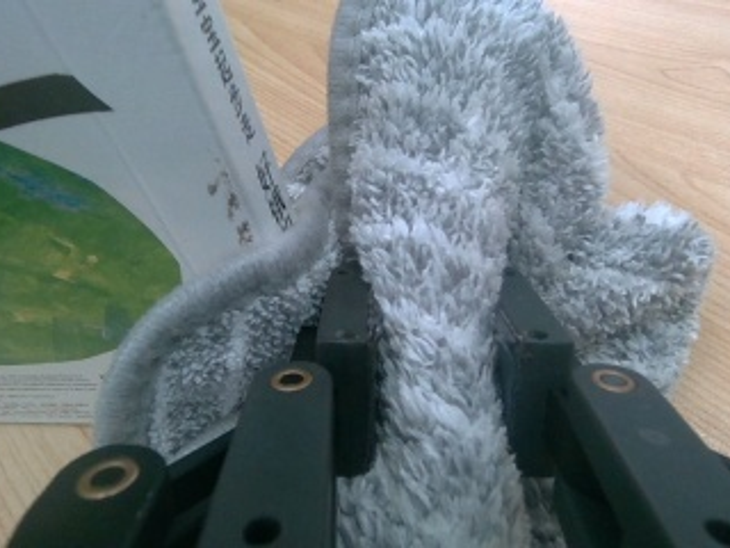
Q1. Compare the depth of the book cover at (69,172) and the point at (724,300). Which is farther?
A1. The point at (724,300)

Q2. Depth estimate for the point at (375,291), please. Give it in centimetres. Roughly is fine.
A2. 8 cm

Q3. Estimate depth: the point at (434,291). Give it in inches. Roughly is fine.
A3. 3 in

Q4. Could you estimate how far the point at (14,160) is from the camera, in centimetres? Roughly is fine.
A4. 8 cm

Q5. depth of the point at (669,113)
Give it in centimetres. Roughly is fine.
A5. 17 cm

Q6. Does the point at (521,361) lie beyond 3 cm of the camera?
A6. Yes

